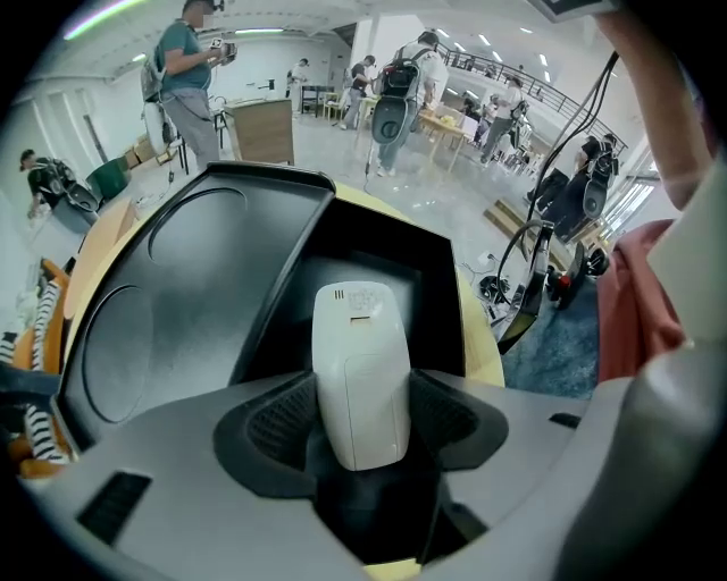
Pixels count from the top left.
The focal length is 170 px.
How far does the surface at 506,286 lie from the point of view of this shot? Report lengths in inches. 50.9 inches.
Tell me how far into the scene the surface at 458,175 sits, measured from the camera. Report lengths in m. 2.220 meters.
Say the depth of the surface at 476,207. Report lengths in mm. 1820 millimeters.
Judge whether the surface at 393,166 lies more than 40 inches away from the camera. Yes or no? Yes.
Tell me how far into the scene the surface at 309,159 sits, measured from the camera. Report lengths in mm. 1807 millimeters.
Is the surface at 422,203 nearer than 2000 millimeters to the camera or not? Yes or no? Yes.
